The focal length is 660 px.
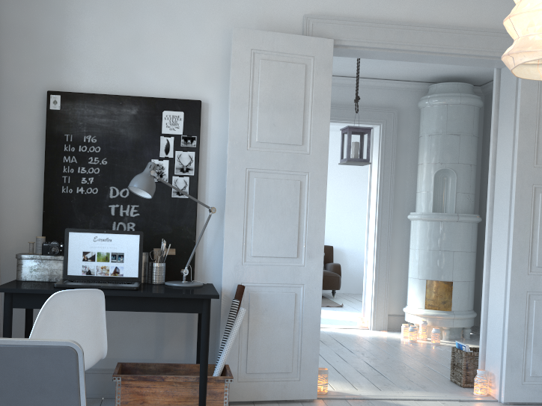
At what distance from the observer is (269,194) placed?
419cm

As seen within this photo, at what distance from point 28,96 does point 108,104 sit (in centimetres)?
50

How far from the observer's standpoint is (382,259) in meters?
7.50

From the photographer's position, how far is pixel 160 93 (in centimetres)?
424

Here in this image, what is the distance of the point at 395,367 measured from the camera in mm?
5488

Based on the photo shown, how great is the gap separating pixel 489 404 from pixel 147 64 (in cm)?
318

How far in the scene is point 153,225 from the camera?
13.6 feet

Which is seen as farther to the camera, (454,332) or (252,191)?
(454,332)

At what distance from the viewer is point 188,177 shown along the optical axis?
4.19 meters

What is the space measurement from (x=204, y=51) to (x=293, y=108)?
0.67 metres

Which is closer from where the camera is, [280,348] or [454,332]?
[280,348]

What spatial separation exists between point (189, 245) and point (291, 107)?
109cm

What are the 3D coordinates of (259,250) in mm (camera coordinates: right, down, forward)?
(-73, 297, 4161)

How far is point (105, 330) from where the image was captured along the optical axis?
3.05 metres

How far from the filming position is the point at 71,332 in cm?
289

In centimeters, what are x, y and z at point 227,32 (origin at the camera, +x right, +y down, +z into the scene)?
(-28, -109, 431)

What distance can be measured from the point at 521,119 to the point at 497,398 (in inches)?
74.6

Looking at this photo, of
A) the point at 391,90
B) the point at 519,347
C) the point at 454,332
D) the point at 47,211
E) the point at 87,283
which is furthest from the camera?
the point at 391,90

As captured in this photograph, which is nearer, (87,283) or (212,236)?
(87,283)

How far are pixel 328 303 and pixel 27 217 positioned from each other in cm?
646

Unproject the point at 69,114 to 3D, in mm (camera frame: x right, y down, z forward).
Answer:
(-1247, -550, 4099)

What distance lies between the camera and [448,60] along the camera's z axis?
462cm

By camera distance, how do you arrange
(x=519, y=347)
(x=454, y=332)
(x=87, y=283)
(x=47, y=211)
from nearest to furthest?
(x=87, y=283)
(x=47, y=211)
(x=519, y=347)
(x=454, y=332)
